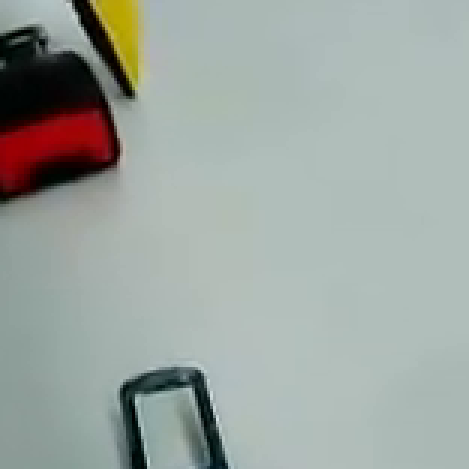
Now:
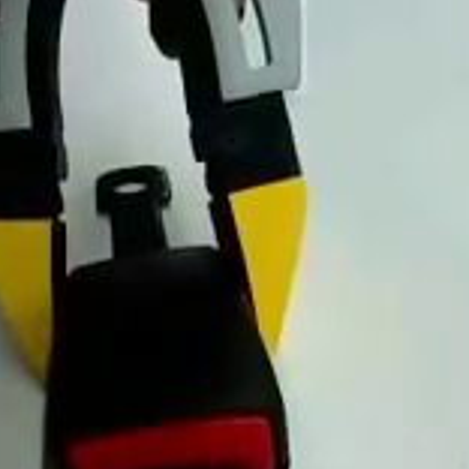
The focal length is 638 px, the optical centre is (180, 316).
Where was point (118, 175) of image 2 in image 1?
[10, 35]
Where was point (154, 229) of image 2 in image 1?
[35, 53]
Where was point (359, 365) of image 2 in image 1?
[175, 101]
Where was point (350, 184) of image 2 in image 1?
[174, 19]
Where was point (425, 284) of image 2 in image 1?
[223, 59]
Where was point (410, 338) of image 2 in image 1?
[210, 85]
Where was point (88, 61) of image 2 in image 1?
out of view
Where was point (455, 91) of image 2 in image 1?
out of view
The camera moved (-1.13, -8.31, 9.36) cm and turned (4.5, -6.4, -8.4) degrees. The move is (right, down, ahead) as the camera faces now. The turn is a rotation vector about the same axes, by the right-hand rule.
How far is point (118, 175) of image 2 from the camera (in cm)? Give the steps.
Match in image 1: (10, 35)
Lens distortion: too large to triangulate
Depth by eye: about 24.9 cm
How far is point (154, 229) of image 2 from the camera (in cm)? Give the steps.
Match in image 1: (35, 53)
Lens distortion: too large to triangulate
Depth by eye: about 21.9 cm
